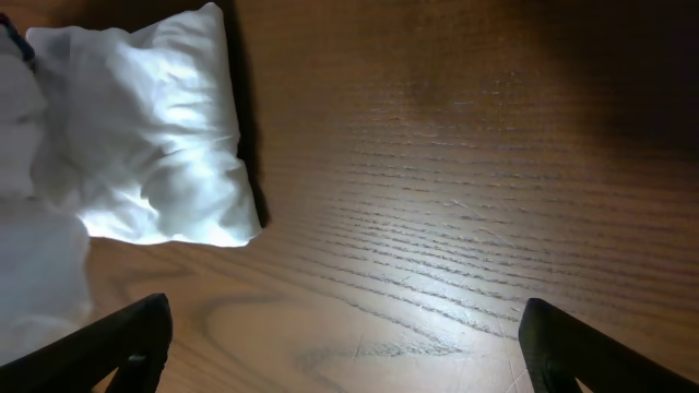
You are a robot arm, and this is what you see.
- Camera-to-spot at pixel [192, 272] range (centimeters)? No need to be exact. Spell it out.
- Twenty-six centimetres.
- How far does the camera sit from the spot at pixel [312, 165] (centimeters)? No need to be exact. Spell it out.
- Nineteen centimetres.
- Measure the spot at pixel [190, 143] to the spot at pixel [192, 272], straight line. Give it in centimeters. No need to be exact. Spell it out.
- Eleven centimetres.
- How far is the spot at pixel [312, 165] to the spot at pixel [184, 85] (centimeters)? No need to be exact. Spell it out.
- Eight centimetres.
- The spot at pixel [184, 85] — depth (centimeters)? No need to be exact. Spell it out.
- Eighteen centimetres.
